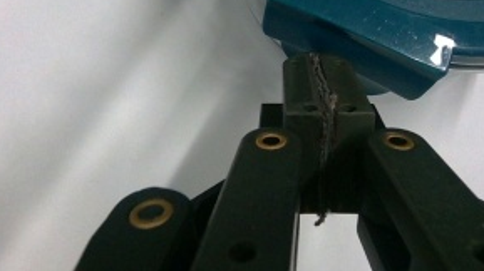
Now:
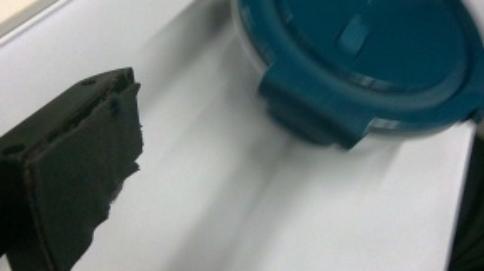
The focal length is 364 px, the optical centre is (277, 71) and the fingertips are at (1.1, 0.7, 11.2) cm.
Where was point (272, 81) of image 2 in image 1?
[283, 1]
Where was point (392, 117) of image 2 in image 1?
[483, 34]
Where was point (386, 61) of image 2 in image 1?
out of view
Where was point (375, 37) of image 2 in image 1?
out of view
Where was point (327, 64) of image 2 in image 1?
out of view
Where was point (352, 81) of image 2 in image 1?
out of view
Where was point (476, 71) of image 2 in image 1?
out of view
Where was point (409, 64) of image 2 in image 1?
out of view
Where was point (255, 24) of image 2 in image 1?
out of view
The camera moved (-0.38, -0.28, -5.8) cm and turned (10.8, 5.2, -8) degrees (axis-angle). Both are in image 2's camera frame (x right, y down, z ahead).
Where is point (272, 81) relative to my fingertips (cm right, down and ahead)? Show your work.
Same point in image 1: (283, 1)
Lens distortion: small
With the camera's turn undone = (283, 1) rotated by (-10.8, -5.2, 8) degrees = (255, 69)
Parallax in x = 255 - 272 = -17 px
Pixels from centre = 255 - 277 = -22 px
Depth = (focal length × move right - pixels from centre × move ahead) / parallax = (364 × (-0.38) - (-22) × (-5.8)) / (-17) = (-138.32 - 127.6) / (-17) = -265.92 / (-17) = 15.6 cm
Right of the camera = (x - centre x) × depth / focal length = (272 - 277) × 15.6 / 364 = -0.2 cm
Down from the camera = (y - centre y) × depth / focal length = (81 - 71) × 15.6 / 364 = 0.4 cm
From the fingertips = (right, down, depth) - fingertips = (-0.2, 0.4, 15.6) - (1.1, 0.7, 11.2) = (-1.3, -0.3, 4.4) cm
Between the fingers? no
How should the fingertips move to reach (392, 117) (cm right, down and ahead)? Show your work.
Same point in image 1: (483, 34)
Lens distortion: small
With the camera's turn undone = (483, 34) rotated by (-10.8, -5.2, 8) degrees = (441, 128)
Parallax in x = 441 - 392 = 49 px
Pixels from centre = 441 - 277 = 164 px
Depth = (focal length × move right - pixels from centre × move ahead) / parallax = (364 × (-0.38) - 164 × (-5.8)) / 49 = (-138.32 - (-951.2)) / 49 = 812.88 / 49 = 16.6 cm
Right of the camera = (x - centre x) × depth / focal length = (392 - 277) × 16.6 / 364 = 5.2 cm
Down from the camera = (y - centre y) × depth / focal length = (117 - 71) × 16.6 / 364 = 2.1 cm
From the fingertips = (right, down, depth) - fingertips = (5.2, 2.1, 16.6) - (1.1, 0.7, 11.2) = (4.1, 1.4, 5.4) cm
Between the fingers? no
